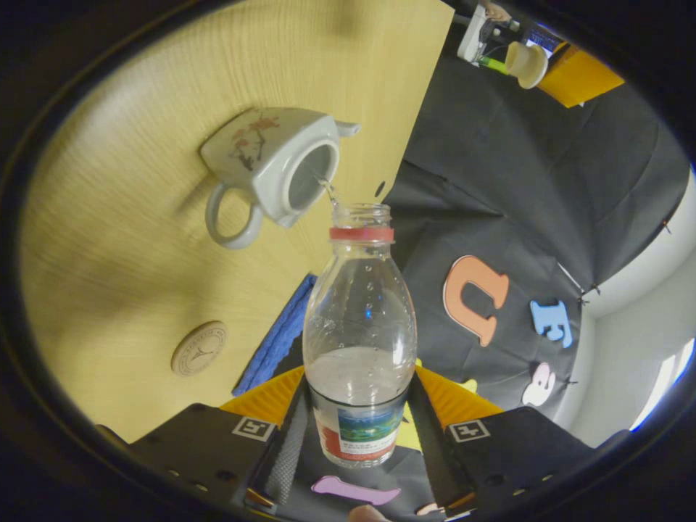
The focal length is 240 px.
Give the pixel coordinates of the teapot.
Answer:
(271, 170)

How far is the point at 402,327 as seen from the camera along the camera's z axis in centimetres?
9.8

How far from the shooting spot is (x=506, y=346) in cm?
69.8

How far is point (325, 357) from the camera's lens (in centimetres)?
9.8

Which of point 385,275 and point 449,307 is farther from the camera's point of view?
point 449,307

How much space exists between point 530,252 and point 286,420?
126.7cm

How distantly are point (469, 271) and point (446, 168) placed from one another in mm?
548

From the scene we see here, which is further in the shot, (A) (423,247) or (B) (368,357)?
(A) (423,247)

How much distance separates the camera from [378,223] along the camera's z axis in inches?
3.99

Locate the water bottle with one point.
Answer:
(359, 341)

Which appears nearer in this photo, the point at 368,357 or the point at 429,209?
the point at 368,357

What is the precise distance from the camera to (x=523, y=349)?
703mm

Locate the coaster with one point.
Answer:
(199,349)

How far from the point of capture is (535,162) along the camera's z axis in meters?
0.60

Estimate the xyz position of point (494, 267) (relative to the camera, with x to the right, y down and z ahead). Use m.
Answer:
(0.607, 0.026, 0.822)

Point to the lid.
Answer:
(525, 64)

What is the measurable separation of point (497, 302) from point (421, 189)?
0.63 metres

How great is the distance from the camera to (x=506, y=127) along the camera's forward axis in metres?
0.59

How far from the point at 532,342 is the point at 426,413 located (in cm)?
106.1

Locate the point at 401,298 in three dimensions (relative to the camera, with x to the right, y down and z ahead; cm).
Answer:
(2.4, 1.9, 10.2)

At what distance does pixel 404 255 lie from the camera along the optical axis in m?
0.77
